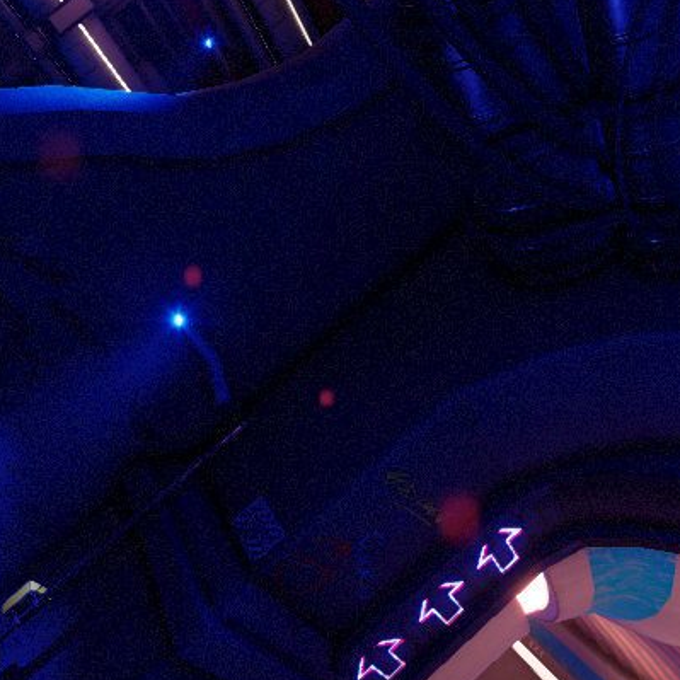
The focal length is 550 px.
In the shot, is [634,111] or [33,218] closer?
[634,111]

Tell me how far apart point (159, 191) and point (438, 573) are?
7.35 metres

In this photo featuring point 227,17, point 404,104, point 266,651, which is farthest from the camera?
point 227,17

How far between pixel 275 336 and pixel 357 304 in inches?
66.5

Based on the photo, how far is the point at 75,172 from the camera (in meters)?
6.88

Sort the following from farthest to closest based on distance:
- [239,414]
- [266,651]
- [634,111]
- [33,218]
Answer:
1. [239,414]
2. [266,651]
3. [33,218]
4. [634,111]

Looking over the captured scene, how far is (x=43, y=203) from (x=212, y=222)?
7.80ft

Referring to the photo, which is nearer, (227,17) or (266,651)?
(266,651)

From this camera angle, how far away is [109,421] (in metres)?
8.50

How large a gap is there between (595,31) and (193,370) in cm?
690

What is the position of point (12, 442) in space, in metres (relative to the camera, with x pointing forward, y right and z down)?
(7.77, -5.06, 1.58)

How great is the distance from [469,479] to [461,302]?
9.22 ft

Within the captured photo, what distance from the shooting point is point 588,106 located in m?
6.49

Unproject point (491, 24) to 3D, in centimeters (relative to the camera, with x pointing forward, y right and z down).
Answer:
(609, 155, -334)

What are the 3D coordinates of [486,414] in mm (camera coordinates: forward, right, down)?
(8310, 2065, 1101)

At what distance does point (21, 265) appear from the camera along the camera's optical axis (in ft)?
22.7

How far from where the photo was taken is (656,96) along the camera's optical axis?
5.27 meters

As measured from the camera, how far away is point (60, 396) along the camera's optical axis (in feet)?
25.9

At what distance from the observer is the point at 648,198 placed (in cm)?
706

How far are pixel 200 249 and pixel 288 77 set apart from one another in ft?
9.12

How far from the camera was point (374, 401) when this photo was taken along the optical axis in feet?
27.8

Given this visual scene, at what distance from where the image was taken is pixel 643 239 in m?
7.57

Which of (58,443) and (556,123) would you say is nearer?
(556,123)
